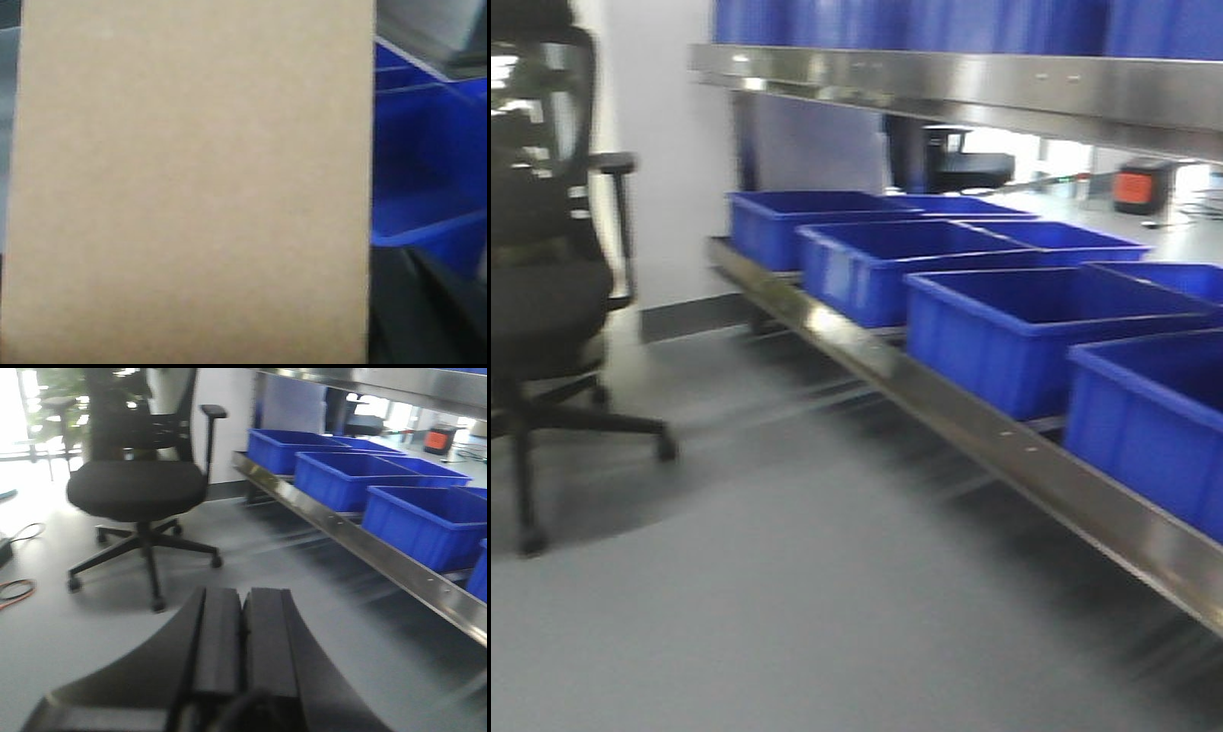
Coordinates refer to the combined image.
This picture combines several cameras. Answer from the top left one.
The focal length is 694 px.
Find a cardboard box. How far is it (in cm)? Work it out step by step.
Pixel: (191, 76)
Opposite edges: (16, 126), (372, 133)
Size in pixels = √((372 - 16)² + (133 - 126)²) = 356 px
True size ≈ 4.4 cm
Depth = focal length × true size / size in pixels = 694 × 4.4 / 356 = 8.6 cm
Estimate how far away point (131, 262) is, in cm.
8.5
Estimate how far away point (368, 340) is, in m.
0.087
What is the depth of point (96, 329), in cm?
8.4
